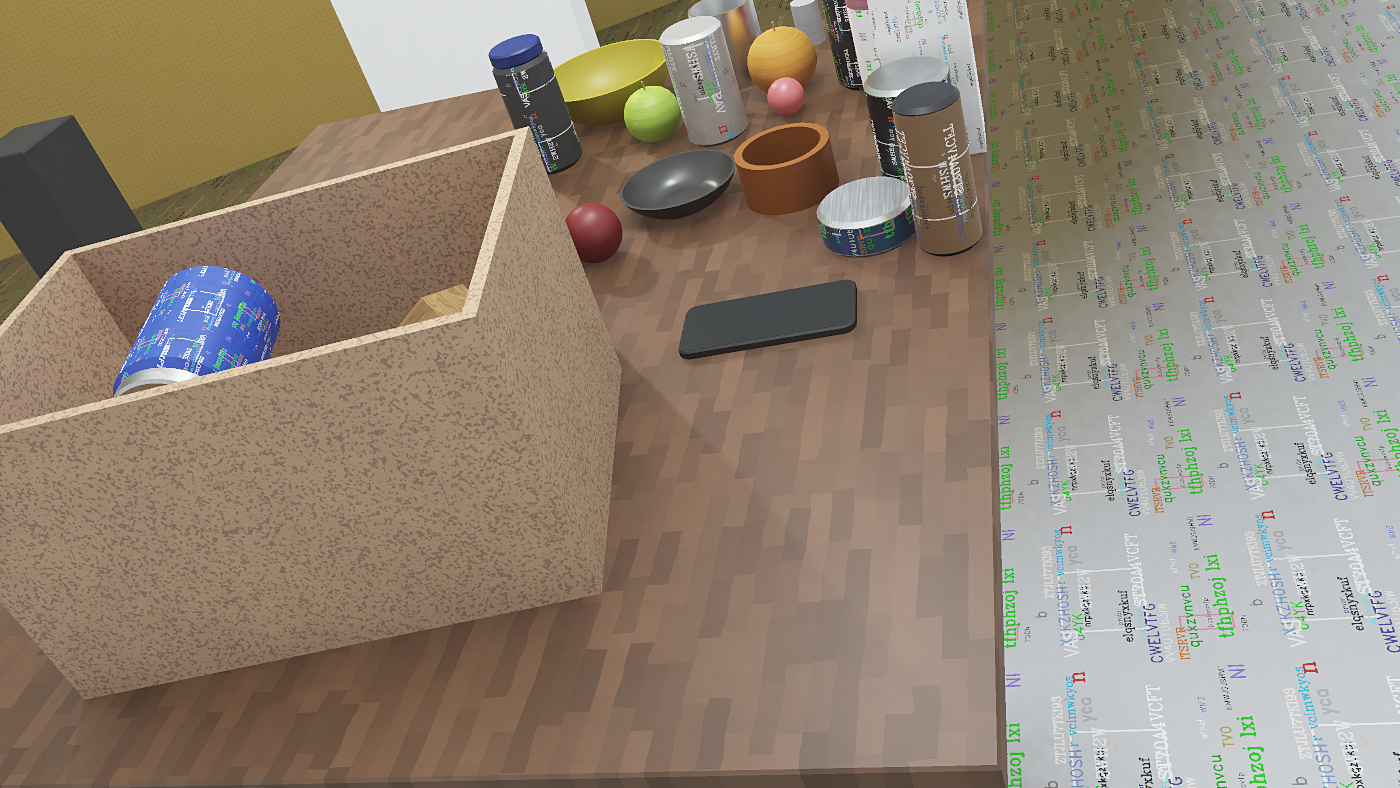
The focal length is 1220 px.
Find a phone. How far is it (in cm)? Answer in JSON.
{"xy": [769, 319], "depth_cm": 98.5}
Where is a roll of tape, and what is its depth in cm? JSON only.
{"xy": [790, 177], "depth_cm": 111.6}
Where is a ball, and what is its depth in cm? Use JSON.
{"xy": [594, 232], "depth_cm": 112.6}
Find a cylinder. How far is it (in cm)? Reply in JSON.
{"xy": [808, 19], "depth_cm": 144.2}
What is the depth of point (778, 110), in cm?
130.3
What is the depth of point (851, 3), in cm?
120.2
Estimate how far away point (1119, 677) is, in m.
1.59
